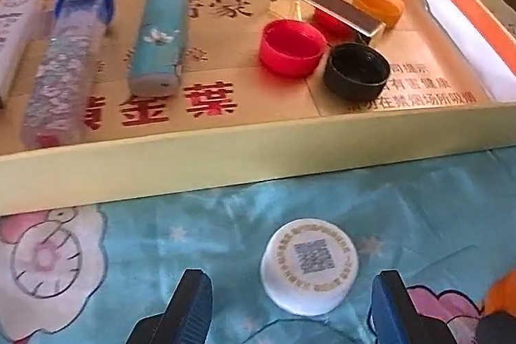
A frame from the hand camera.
**Question:** If the arm must approach the white cap @ (308, 265) from the side without crossing over the teal lighter in the image, should it come from the right or left?
**Answer:** right

**Question:** Which half of the picture would contain the teal lighter, left or right, after a flip that keeps the left and right edges where they are?
**Answer:** left

